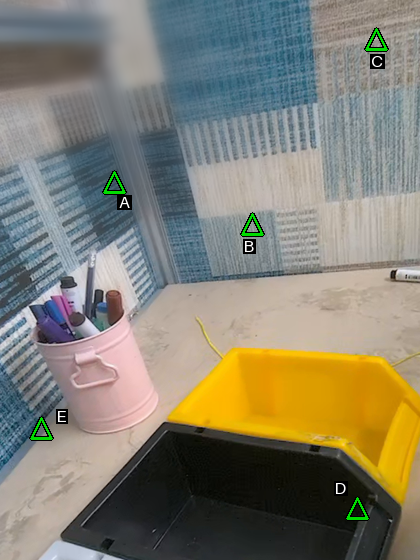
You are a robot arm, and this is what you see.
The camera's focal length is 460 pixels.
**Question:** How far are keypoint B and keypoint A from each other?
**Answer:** 22.7 centimetres

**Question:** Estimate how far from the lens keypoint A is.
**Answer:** 84.9 centimetres

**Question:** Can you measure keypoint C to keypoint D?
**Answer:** 65.7 centimetres

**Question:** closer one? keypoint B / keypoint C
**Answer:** keypoint C

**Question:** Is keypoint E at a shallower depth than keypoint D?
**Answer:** no

